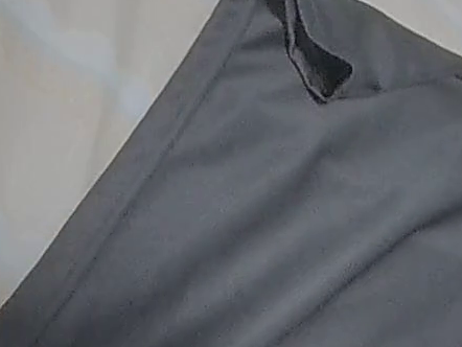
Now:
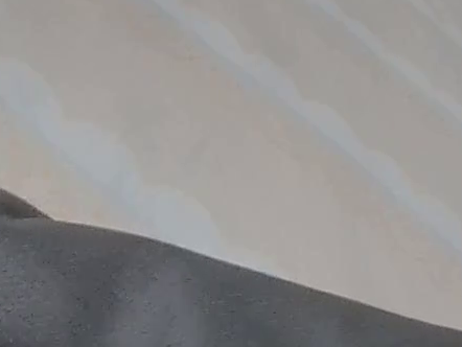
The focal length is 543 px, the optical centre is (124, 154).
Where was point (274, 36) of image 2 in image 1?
out of view
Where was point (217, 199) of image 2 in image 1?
out of view
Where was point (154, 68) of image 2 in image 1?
out of view
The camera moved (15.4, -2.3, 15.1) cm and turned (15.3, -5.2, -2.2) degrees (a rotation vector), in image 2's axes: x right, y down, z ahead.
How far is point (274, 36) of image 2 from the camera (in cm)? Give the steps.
Match in image 1: out of view, so can't triangulate
Estimated depth ≈ 21.4 cm
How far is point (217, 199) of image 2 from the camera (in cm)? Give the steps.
Match in image 1: out of view, so can't triangulate
Estimated depth ≈ 15.7 cm
